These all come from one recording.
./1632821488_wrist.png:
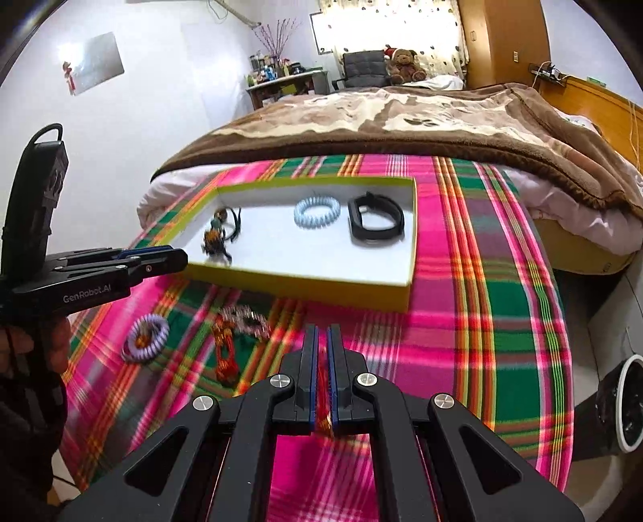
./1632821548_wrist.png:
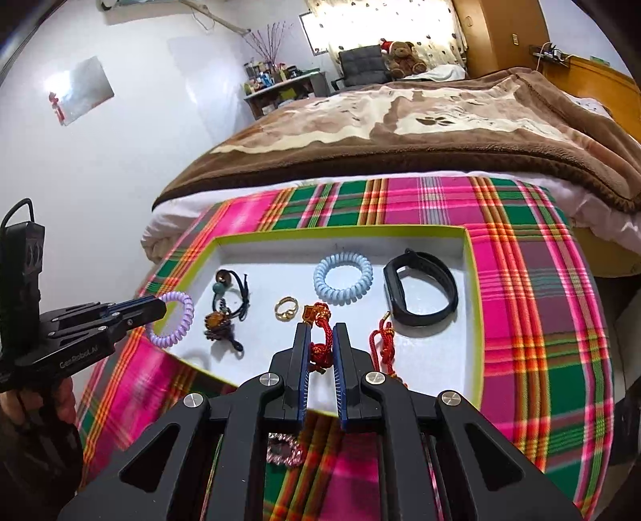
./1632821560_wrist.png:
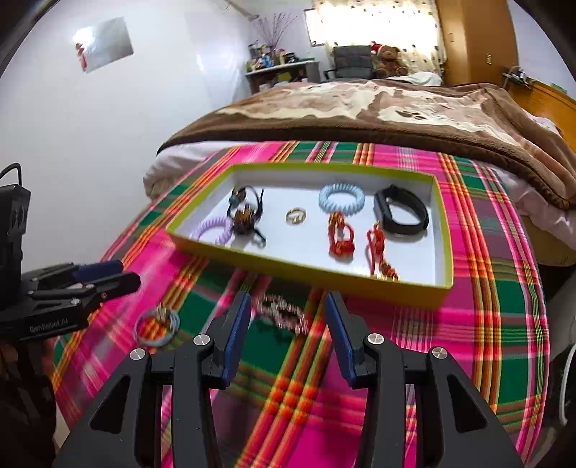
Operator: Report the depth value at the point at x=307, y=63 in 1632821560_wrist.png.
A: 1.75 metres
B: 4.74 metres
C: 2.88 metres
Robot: A
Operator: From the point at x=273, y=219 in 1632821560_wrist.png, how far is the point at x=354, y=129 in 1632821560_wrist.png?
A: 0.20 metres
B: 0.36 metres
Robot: B
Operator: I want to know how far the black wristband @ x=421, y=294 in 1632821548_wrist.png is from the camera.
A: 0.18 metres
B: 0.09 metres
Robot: A
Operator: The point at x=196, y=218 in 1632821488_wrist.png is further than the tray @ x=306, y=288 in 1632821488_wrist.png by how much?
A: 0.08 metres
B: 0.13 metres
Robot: B
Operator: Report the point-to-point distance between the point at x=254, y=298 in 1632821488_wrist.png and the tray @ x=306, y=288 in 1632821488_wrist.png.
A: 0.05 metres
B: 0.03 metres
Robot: A
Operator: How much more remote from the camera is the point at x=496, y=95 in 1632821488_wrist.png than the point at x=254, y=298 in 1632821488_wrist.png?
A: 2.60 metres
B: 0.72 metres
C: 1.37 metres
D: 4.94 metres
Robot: B
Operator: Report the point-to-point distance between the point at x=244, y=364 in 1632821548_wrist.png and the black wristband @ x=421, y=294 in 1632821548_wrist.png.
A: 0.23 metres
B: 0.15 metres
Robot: B
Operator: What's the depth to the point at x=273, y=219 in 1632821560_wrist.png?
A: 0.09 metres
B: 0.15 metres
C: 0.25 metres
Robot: C
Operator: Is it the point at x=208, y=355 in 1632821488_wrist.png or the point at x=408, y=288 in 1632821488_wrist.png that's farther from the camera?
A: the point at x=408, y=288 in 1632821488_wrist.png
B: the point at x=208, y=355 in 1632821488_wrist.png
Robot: B
